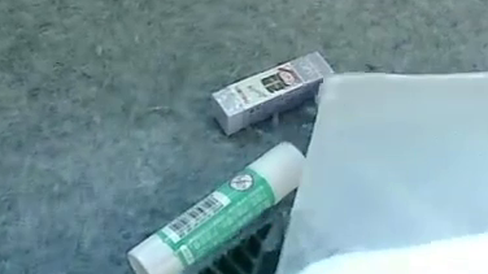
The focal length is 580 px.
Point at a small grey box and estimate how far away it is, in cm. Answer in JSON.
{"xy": [273, 91], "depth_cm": 27.2}
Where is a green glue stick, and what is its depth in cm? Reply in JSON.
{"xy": [219, 214], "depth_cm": 23.0}
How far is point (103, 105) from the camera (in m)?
0.269
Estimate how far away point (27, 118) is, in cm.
25.9
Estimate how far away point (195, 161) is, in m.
0.260
